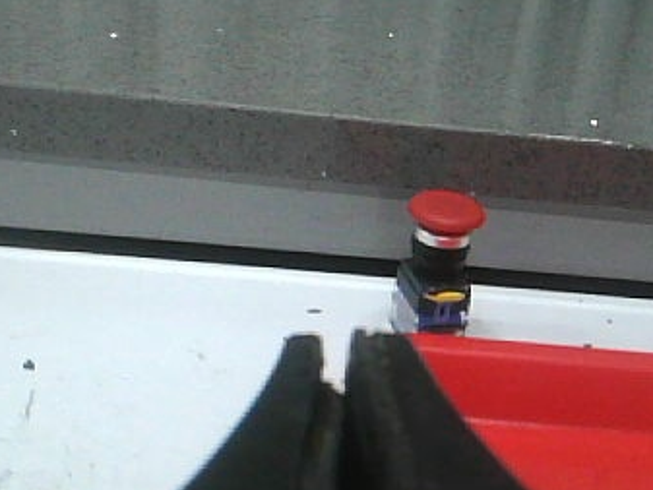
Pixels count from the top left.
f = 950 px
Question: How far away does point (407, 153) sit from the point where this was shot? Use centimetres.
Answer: 51.9 cm

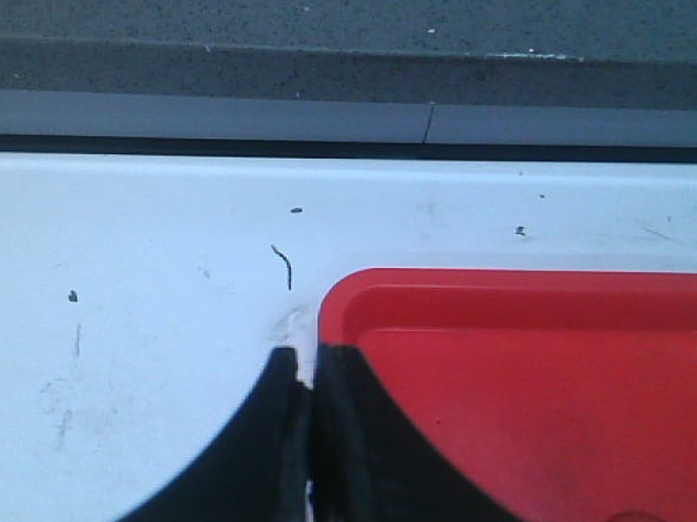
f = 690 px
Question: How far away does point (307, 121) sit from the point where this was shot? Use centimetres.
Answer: 45.5 cm

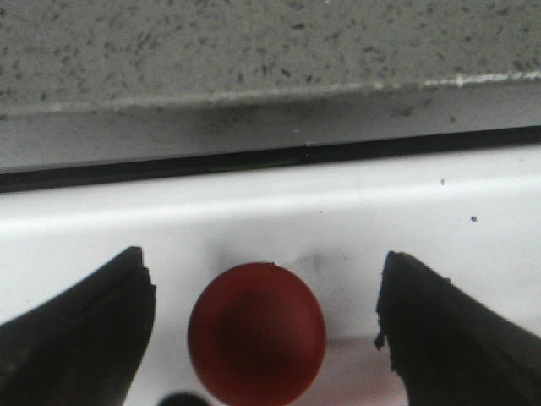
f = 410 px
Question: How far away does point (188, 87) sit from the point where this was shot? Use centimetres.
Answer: 11.1 cm

